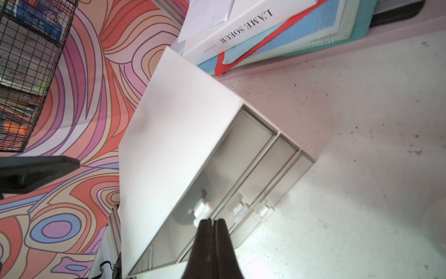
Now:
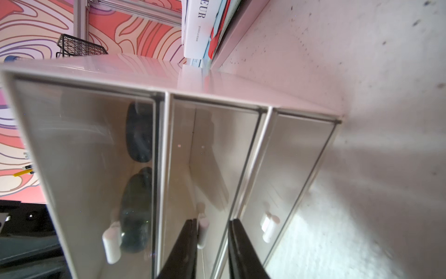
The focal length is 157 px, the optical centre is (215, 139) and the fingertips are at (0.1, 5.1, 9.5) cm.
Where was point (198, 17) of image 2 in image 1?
[220, 40]
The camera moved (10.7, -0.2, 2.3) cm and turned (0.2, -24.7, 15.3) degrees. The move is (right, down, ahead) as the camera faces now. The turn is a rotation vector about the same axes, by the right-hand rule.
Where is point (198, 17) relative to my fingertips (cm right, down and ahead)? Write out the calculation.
Match in image 1: (220, 40)
Lens distortion: small
With the camera's turn undone = (220, 40) rotated by (-0.2, 24.7, -15.3) degrees = (262, 26)
Disparity in x = 262 - 198 = 64 px
Pixels from centre = 262 - 215 = 47 px
Depth = (focal length · move right - pixels from centre · move ahead) / disparity = (157 · 10.7 - 47 · 2.3) / 64 = (1679.9 - 108.1) / 64 = 1571.8 / 64 = 24.6 cm
Right of the camera ≈ -2.6 cm
Down from the camera ≈ -17.9 cm
From the fingertips = (right, down, depth) - fingertips = (-2.6, -17.9, 24.6) - (0.1, 5.1, 9.5) = (-2.7, -23.0, 15.1) cm
Between the fingers? no
